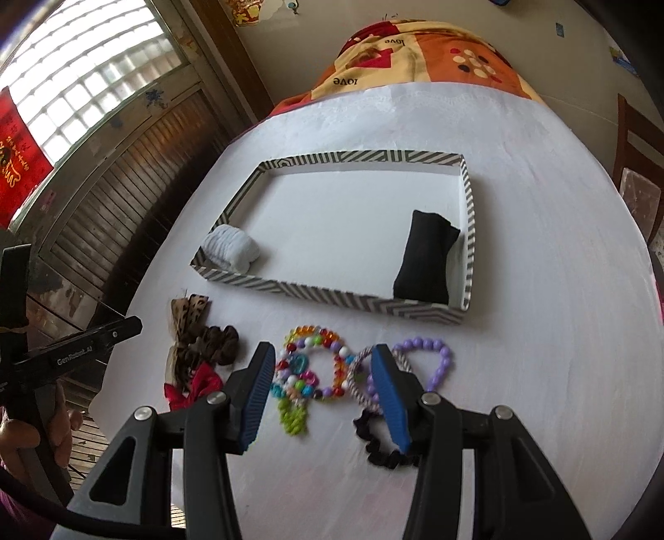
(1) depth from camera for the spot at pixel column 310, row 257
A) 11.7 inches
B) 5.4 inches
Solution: A
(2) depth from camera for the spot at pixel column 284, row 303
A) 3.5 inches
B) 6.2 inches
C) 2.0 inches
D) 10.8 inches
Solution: D
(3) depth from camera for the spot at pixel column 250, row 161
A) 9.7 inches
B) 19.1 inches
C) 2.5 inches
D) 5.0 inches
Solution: B
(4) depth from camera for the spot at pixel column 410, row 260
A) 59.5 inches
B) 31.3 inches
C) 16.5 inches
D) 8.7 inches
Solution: D
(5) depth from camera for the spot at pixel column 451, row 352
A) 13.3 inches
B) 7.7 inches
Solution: B
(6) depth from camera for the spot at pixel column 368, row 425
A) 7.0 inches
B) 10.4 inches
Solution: A
